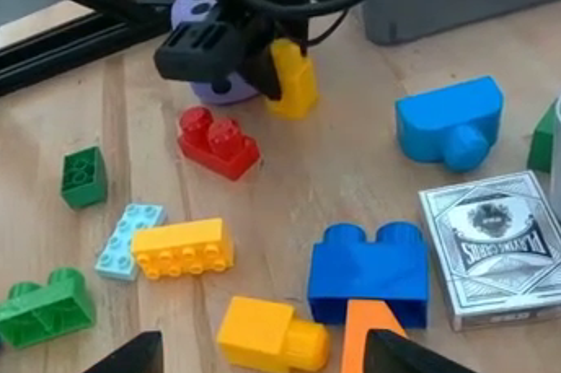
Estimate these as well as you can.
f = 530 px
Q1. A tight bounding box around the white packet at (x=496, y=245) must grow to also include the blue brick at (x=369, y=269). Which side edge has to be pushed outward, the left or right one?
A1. Left.

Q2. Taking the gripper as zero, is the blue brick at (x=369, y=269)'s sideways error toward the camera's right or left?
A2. Right.

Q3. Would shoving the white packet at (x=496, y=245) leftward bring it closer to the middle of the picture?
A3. Yes.

